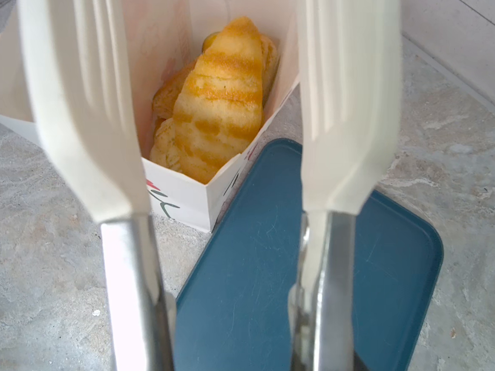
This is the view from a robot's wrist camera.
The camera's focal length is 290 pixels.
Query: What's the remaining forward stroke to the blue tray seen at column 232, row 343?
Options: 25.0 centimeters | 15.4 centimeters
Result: 15.4 centimeters
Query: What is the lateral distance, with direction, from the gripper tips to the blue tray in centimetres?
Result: Right by 0.2 centimeters.
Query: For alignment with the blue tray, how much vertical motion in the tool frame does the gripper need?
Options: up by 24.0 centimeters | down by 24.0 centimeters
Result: down by 24.0 centimeters
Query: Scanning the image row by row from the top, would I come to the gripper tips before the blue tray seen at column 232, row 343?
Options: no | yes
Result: yes
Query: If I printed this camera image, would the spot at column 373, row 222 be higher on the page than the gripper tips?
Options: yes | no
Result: yes
